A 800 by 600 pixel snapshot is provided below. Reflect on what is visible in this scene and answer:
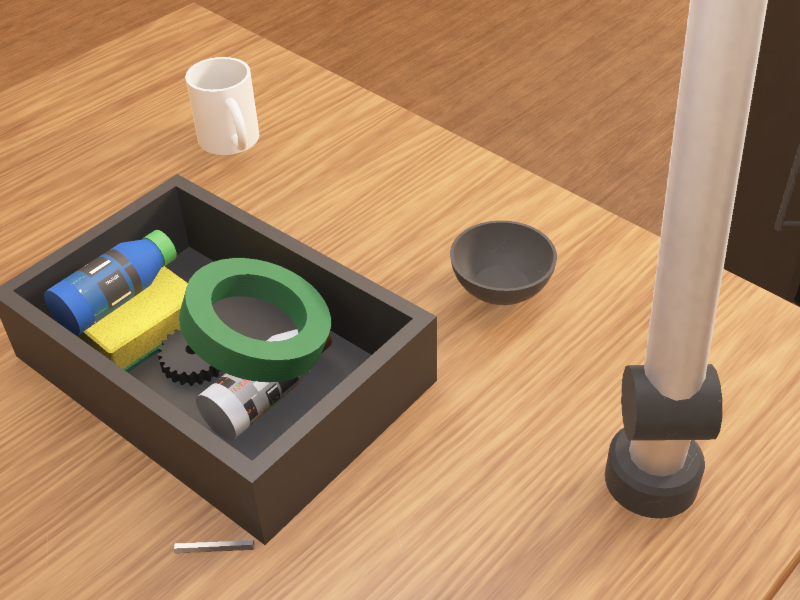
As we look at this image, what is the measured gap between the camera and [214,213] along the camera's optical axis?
2.944ft

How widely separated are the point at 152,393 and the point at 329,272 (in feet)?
0.580

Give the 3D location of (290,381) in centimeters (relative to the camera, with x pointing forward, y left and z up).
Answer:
(80.4, 8.7, -6.4)

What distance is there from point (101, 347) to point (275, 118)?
39.3cm

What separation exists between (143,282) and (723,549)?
50.0 cm

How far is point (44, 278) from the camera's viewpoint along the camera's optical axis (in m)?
0.841

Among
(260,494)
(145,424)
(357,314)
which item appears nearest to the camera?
(260,494)

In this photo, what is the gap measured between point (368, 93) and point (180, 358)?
1.466 ft

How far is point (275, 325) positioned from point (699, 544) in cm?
39.1

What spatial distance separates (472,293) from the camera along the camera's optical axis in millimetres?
881

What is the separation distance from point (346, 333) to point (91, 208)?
32.5 cm

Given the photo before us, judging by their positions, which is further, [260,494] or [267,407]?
[267,407]

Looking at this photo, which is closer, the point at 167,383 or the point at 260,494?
the point at 260,494

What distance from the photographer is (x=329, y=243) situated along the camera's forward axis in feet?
3.176

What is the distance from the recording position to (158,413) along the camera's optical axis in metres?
0.723

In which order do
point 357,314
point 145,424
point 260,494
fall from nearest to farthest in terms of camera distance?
point 260,494
point 145,424
point 357,314

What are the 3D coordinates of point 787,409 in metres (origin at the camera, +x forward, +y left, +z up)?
(0.808, -0.308, -0.087)

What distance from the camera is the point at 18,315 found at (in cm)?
80.3

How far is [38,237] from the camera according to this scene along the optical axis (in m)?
0.985

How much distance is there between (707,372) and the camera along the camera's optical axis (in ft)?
2.238

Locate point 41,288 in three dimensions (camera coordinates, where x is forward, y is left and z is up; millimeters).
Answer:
(843, 297, 10)

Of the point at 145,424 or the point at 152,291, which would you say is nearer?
the point at 145,424

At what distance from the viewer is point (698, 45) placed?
1.822 ft
